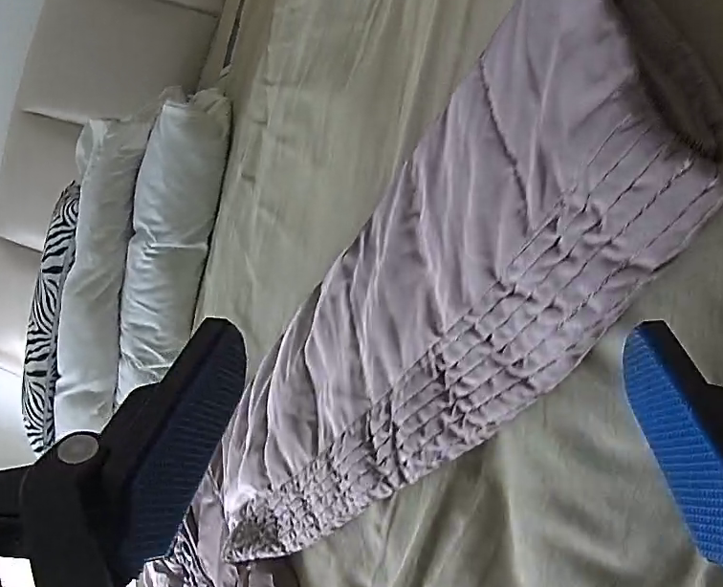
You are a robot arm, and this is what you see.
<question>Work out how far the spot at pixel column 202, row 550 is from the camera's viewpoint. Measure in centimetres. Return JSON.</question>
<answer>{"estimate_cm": 56.0}</answer>
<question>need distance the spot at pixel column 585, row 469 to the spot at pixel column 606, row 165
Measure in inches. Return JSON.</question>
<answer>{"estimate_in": 3.6}</answer>
